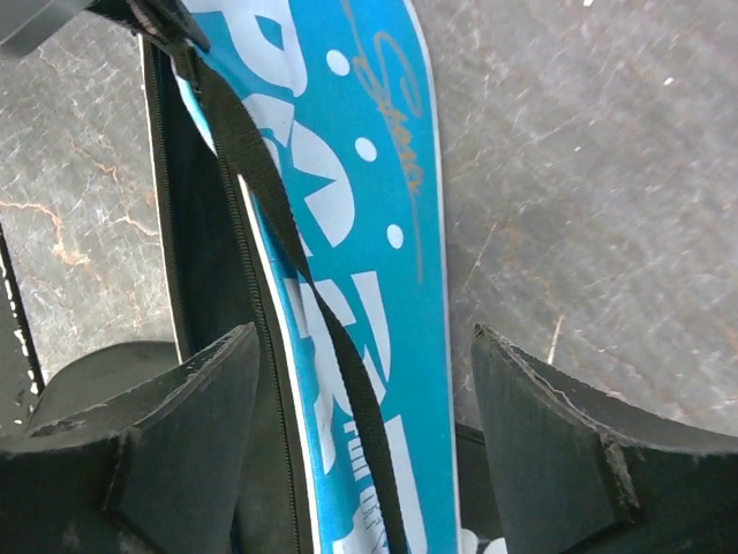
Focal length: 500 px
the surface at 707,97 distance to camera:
407mm
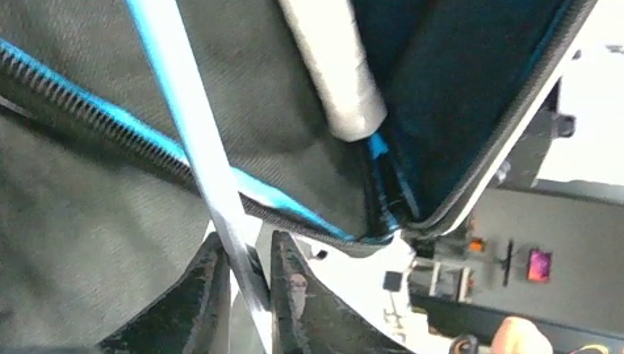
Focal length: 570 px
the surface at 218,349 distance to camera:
74mm
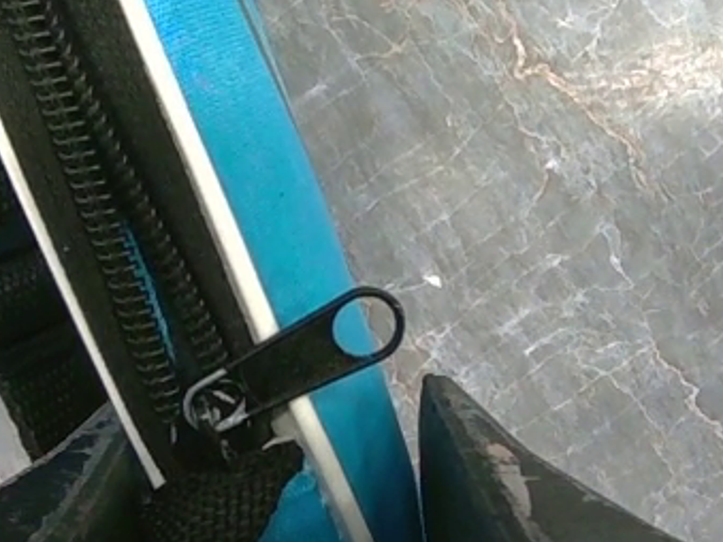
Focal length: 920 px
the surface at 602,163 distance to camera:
325mm
